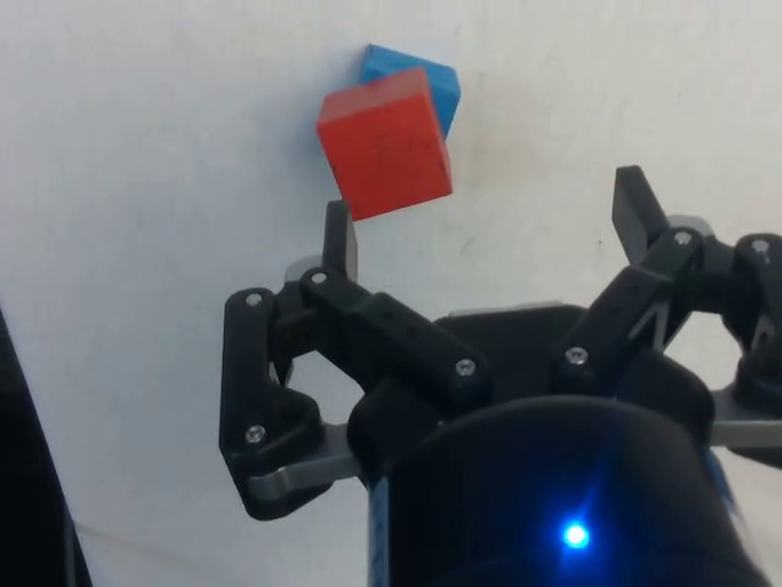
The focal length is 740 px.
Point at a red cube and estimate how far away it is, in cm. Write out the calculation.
Pixel: (384, 142)
Endpoints: (366, 85), (401, 207)
Size in the image = √((401 − 366)² + (207 − 85)²) = 127 px
Actual size ≈ 5.9 cm
Distance = focal length × actual size / size in the image = 740 × 5.9 / 127 = 34.4 cm
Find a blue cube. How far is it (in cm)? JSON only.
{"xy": [445, 91], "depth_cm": 36.3}
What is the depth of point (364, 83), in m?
0.36
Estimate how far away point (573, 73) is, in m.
0.41
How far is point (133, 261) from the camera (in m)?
0.47
